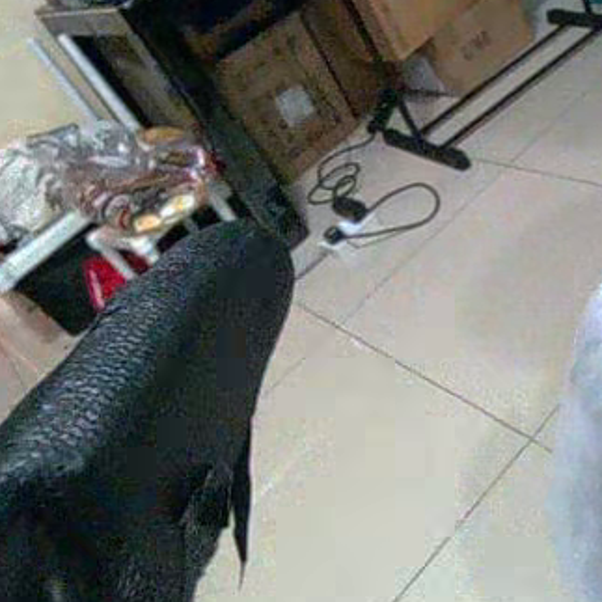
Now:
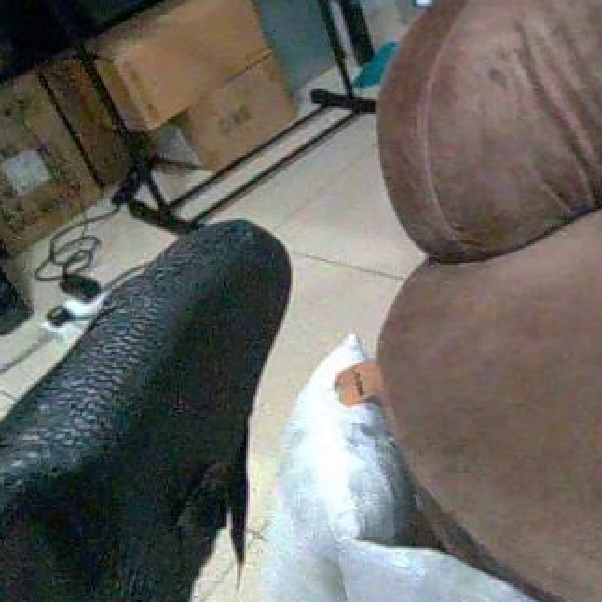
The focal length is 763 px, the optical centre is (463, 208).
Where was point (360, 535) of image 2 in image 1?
out of view
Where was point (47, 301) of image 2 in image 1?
[321, 221]
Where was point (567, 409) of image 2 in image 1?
out of view
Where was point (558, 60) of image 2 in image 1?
out of view
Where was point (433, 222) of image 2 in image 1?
out of view
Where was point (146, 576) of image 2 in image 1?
on the gripper
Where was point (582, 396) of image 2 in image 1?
out of view
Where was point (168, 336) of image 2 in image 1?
on the gripper
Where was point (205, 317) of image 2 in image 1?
on the gripper
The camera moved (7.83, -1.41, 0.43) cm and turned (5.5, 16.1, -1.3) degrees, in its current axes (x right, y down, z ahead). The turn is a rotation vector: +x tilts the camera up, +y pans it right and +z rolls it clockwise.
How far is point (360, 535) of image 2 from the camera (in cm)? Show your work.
Same point in image 1: out of view, so can't triangulate
Depth ≈ 66.9 cm
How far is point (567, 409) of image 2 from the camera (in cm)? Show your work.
Same point in image 1: out of view, so can't triangulate
Depth ≈ 66.4 cm
